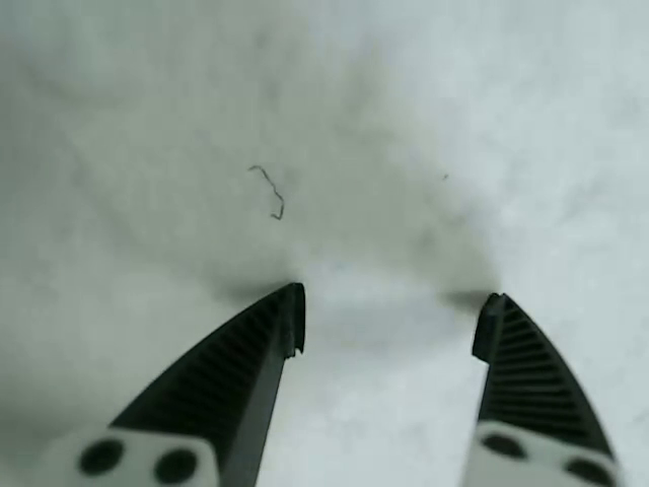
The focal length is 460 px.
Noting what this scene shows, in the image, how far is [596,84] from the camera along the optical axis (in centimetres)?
10.4

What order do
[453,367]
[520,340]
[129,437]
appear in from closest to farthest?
[129,437] → [520,340] → [453,367]

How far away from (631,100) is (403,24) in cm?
5.6

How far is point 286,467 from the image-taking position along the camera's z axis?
145 mm

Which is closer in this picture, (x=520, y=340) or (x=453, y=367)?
(x=520, y=340)

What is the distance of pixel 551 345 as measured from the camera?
10.1 centimetres

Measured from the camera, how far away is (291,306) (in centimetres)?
11.5

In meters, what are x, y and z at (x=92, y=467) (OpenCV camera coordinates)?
(-0.036, 0.034, 0.069)

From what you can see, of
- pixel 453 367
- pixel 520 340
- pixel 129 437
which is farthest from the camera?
pixel 453 367

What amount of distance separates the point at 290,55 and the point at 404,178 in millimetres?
38

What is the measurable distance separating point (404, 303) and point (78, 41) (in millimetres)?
99

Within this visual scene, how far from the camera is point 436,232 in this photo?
11.7 centimetres

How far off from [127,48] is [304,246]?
0.195 ft

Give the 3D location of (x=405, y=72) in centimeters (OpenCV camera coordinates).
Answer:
(1.6, -3.8, 10.2)

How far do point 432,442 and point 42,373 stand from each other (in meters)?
0.117

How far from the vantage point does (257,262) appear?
11.9 cm

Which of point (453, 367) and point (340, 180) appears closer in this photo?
point (340, 180)

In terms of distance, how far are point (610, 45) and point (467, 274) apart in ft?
0.202

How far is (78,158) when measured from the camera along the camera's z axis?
0.108 metres

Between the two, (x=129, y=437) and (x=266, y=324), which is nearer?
(x=129, y=437)

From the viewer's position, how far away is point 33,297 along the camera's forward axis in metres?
0.121

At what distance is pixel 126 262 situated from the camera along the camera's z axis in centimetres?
11.8

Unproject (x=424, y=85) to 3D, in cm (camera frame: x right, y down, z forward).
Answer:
(2.0, -3.6, 10.3)
